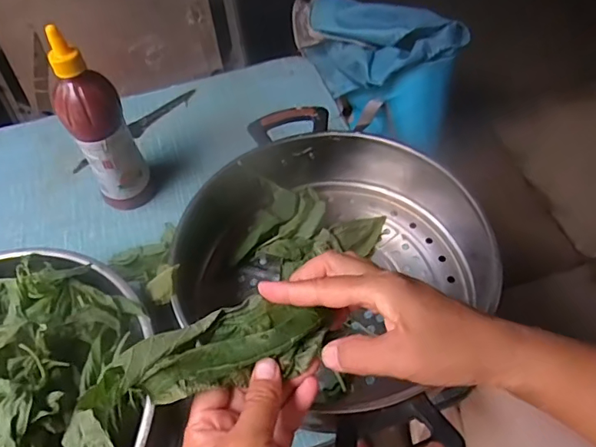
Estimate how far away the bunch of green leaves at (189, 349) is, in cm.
33.3
